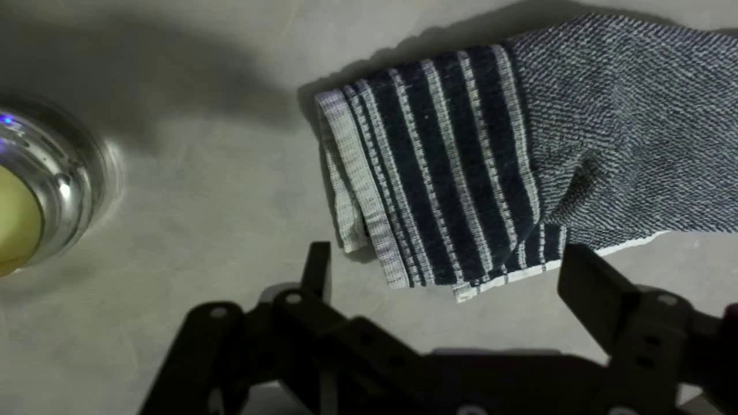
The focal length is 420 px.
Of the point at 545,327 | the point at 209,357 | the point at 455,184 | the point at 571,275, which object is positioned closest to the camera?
the point at 209,357

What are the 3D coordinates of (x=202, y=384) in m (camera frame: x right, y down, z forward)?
(-0.033, 0.035, 0.084)

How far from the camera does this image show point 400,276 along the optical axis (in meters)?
0.286

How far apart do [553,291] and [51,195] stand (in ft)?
1.207

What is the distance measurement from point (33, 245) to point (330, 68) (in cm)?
16.4

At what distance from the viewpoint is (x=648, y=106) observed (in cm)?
28.4

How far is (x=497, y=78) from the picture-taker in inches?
9.40

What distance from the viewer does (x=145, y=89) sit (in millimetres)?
218

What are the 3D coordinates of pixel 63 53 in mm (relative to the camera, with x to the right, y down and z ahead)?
(-146, -74, 202)

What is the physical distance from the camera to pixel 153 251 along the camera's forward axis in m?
0.252

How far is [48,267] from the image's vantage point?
0.236 m

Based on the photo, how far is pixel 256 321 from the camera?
113 mm

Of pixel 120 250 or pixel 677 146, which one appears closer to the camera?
pixel 120 250

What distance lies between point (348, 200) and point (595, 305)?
0.539ft

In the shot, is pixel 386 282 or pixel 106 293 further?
pixel 386 282

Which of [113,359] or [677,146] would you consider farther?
[677,146]

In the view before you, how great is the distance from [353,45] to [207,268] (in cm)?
16.3

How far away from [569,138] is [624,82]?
0.189 feet

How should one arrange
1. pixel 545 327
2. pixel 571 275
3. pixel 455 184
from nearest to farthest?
pixel 571 275 → pixel 455 184 → pixel 545 327

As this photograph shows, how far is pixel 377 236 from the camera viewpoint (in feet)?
0.912

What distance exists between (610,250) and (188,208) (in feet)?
1.063

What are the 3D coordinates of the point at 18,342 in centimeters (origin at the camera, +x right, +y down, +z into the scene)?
(-20.5, 7.7, 24.7)

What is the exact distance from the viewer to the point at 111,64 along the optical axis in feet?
0.687
